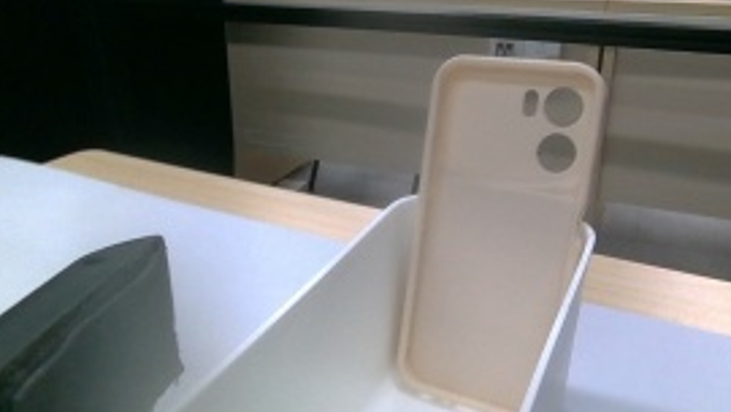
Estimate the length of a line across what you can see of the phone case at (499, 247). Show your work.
Real size: about 17.1 cm
Edge pixels: (478, 410), (523, 61)
Size in the image = sqrt((523 - 478)^2 + (410 - 61)^2) = 352 px
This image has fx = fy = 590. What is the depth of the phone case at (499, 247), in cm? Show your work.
Distance from the camera = focal length * real size / size in the image = 590 * 17.1 / 352 = 28.7 cm
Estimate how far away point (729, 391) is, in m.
0.305
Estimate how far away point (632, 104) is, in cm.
136.9
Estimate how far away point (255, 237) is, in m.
0.461
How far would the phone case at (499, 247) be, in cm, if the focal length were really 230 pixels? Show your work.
Distance from the camera = focal length * real size / size in the image = 230 * 17.1 / 352 = 11.2 cm
